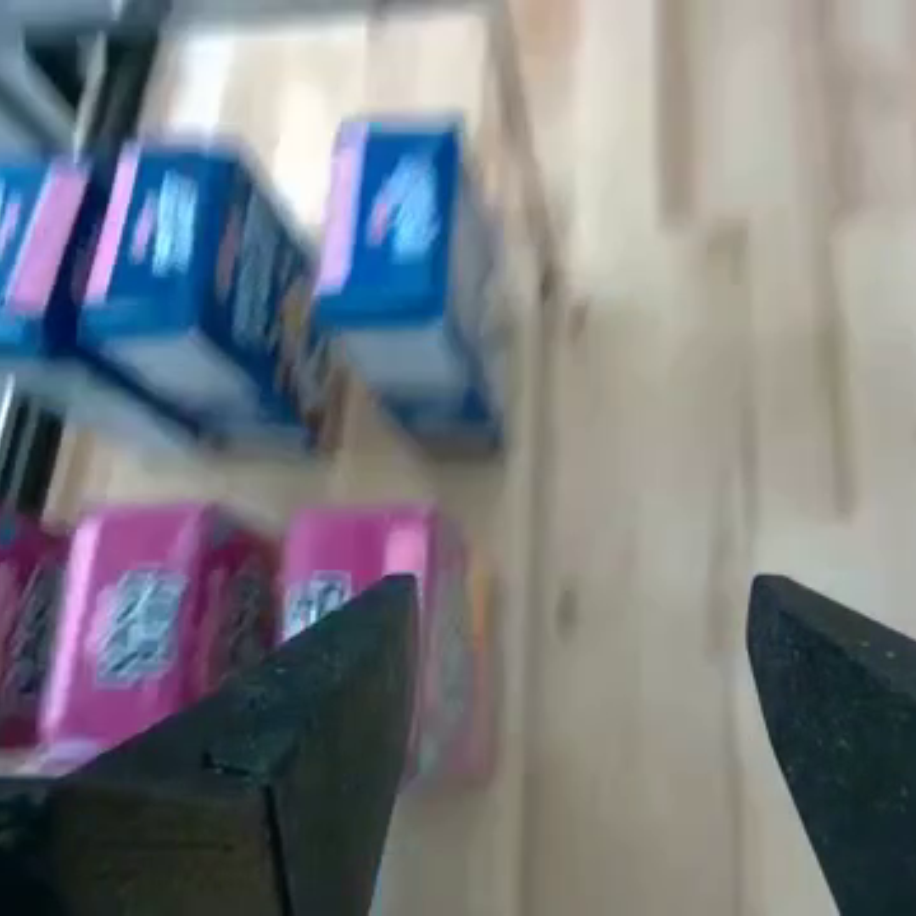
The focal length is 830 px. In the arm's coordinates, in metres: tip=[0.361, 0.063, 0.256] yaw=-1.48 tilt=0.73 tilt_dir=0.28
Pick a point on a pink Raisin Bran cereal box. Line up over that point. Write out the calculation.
Pink Raisin Bran cereal box: at (354, 545)
Where the gripper would land: (641, 726)
Offset right in the picture ~ -0.068 m
Offset up in the picture ~ 0.037 m
Picture right, in the arm's axes = (cos(yaw), sin(yaw)) = (cos(-1.48), sin(-1.48)) = (0.091, -0.996)
Picture up, in the arm's axes = (-sin(yaw), cos(yaw)) = (0.996, 0.091)
Move = offset right * picture right + offset up * picture up = -0.068 * (0.091, -0.996) + 0.037 * (0.996, 0.091) = (0.031, 0.071) m
New position = tip + move = (0.361, 0.063) + (0.031, 0.071) = (0.392, 0.134) m
Distance to move = sqrt(0.031**2 + 0.071**2) = 0.077 m
Lined up before moving (within 0.02 m)? 0.077 >= 0.02, so no
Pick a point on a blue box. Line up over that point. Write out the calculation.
Blue box: at (3, 321)
Where the gripper would land: (641, 726)
Offset right in the picture ~ -0.188 m
Offset up in the picture ~ 0.116 m
Picture right, in the arm's axes = (cos(yaw), sin(yaw)) = (cos(-1.48), sin(-1.48)) = (0.091, -0.996)
Picture up, in the arm's axes = (-sin(yaw), cos(yaw)) = (0.996, 0.091)
Move = offset right * picture right + offset up * picture up = -0.188 * (0.091, -0.996) + 0.116 * (0.996, 0.091) = (0.098, 0.198) m
New position = tip + move = (0.361, 0.063) + (0.098, 0.198) = (0.459, 0.261) m
Distance to move = sqrt(0.098**2 + 0.198**2) = 0.221 m
Lined up before moving (within 0.02 m)? 0.221 >= 0.02, so no
